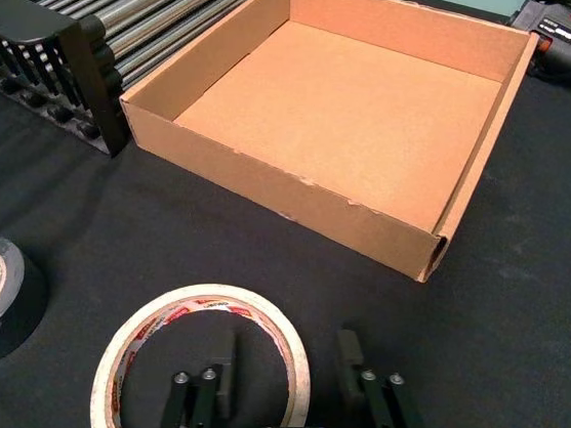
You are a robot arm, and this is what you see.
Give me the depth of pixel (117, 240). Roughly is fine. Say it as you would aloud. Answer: two hundred twenty-three millimetres
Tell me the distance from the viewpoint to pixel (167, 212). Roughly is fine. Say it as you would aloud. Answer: two hundred thirty-five millimetres
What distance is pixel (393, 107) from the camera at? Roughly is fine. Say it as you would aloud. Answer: two hundred ninety-two millimetres
